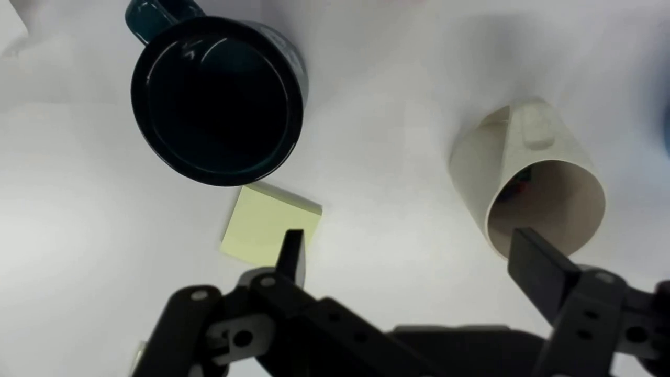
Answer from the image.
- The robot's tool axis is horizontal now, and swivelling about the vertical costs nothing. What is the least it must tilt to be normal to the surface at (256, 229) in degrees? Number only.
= 89
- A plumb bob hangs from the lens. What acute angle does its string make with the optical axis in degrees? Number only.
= 27
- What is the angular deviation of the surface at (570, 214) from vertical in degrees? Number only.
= 0
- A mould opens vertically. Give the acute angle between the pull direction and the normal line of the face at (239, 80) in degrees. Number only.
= 5
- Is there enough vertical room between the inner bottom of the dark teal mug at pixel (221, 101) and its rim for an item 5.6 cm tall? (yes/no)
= yes
